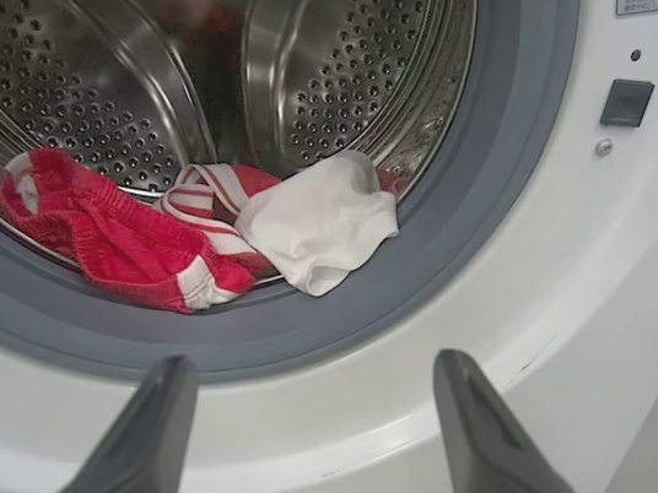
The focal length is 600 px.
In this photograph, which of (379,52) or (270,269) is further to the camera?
(379,52)

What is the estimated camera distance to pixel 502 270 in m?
0.338

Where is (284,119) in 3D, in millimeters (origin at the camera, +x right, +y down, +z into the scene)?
(-46, -129, 635)

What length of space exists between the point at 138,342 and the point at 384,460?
169 mm

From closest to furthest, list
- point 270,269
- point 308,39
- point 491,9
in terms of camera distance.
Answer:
point 491,9, point 270,269, point 308,39

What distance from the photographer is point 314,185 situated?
0.387m

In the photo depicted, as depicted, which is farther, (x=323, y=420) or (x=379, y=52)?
(x=379, y=52)

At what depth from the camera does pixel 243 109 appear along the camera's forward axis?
627 mm

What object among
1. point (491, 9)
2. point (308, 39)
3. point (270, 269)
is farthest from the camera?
point (308, 39)

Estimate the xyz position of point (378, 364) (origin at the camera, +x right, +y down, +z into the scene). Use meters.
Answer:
(0.030, 0.073, 0.355)

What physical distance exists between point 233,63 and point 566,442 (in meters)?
0.457

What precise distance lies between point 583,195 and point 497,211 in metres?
0.049

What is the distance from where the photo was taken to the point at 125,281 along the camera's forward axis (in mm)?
360

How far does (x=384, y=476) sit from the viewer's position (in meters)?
0.376

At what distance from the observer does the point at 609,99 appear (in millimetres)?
297

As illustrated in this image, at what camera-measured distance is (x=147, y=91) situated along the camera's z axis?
609mm

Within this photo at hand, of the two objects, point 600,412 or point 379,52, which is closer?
point 600,412

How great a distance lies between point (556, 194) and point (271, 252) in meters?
0.173

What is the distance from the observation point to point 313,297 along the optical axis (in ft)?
1.195

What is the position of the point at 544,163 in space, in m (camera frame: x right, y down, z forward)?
(0.111, -0.042, 0.312)

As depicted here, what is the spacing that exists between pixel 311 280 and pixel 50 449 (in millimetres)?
182

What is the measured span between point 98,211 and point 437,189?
0.199 meters

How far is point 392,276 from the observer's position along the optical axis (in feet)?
1.085
